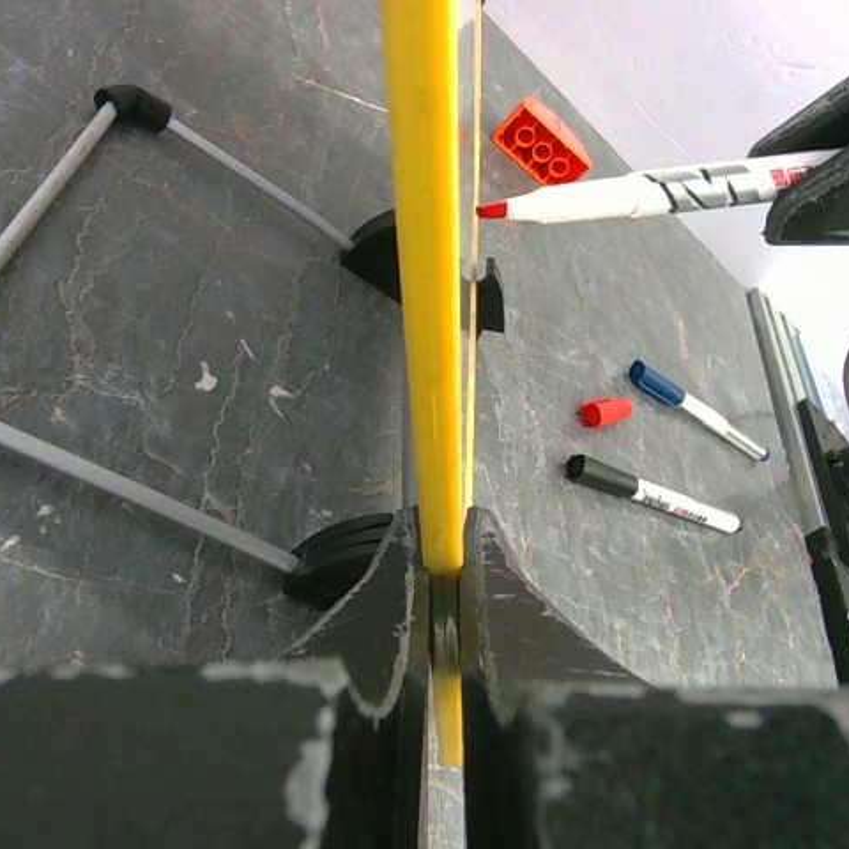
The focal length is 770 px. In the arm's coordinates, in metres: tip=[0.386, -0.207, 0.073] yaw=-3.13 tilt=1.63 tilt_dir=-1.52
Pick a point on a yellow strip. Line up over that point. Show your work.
Yellow strip: at (428, 89)
Spot straight below the gripper: (282, 655)
Gap right in the picture ≈ -0.058 m, ignoring height (the point only appears right of the landing spot because of the viewpoint)
Gap up in the picture ≈ -0.027 m, ignoring height (the point only appears above the landing spot because of the viewpoint)
Picture right, in the arm's axes = (cos(yaw), sin(yaw)) = (cos(-3.13), sin(-3.13)) = (-1.000, -0.012)
Picture up, in the arm's axes = (-sin(yaw), cos(yaw)) = (0.012, -1.000)
Move = gap right × picture right + gap up × picture up = -0.058 × (-1.000, -0.012) + (-0.027) × (0.012, -1.000) = (0.058, 0.028) m
New position = tip + move = (0.386, -0.207) + (0.058, 0.028) = (0.444, -0.179) m
Length of the move = √(0.058² + 0.028²) = 0.064 m
Lined up to begin with (within 0.02 m)? 0.064 ≥ 0.02, so no
